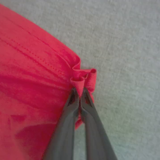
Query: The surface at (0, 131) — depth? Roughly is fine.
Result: About 92 millimeters.
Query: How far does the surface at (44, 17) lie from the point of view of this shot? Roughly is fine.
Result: 90 millimeters, roughly.
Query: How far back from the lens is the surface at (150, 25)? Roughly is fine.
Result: Roughly 102 millimeters.
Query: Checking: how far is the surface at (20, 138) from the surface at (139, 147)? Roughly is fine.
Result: Just about 111 millimeters.
